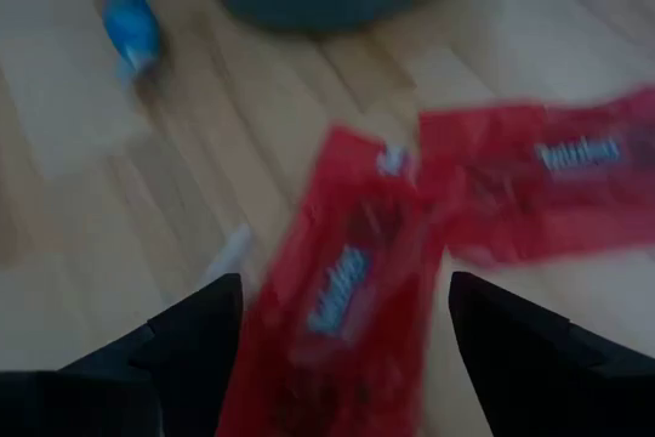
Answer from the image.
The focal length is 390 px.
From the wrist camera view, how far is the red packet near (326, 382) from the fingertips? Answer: 2.6 cm
